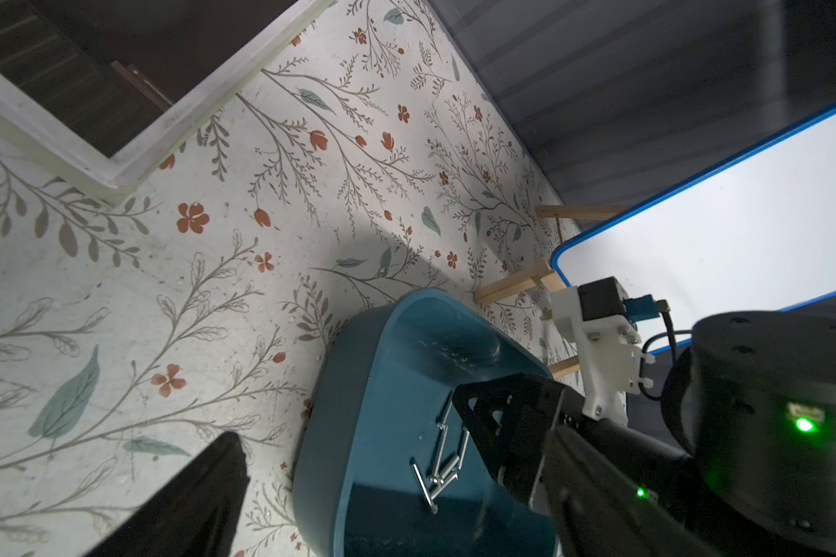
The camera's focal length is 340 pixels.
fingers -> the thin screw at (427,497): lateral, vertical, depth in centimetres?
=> right 2.8 cm, down 18.4 cm, forward 9.0 cm
